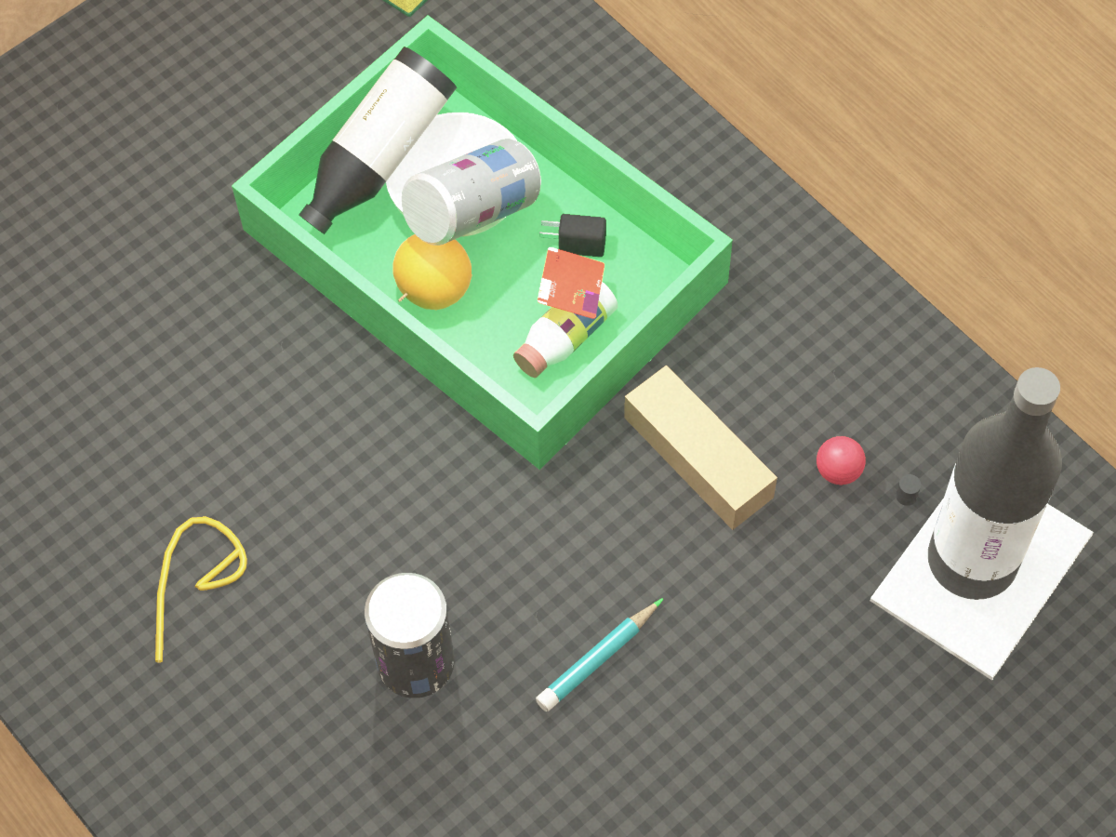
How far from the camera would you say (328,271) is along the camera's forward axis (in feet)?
6.472

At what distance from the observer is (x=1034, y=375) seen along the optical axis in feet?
5.084

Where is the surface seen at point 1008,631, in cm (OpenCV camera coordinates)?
(36.8, 17.4, 178.2)

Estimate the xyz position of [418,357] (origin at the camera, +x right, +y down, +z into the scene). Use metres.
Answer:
(-0.125, -0.055, 1.963)

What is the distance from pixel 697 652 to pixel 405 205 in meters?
0.470

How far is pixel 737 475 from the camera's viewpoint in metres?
1.893

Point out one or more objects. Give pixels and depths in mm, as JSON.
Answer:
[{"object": "cylinder", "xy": [908, 489], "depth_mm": 1903}]

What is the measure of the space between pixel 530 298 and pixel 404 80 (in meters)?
0.230

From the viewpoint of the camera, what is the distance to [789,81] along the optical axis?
122.58 inches

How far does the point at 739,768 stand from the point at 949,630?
20.8 cm

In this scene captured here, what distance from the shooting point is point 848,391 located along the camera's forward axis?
1.976 m

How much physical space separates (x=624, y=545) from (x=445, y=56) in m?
0.521

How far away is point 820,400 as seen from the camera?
197.2 centimetres

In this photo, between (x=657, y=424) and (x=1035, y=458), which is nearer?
(x=1035, y=458)

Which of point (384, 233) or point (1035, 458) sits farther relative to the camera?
point (384, 233)

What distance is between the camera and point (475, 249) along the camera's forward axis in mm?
2048

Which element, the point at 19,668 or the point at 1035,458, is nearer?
the point at 1035,458

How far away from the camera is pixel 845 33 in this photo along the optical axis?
3.151m
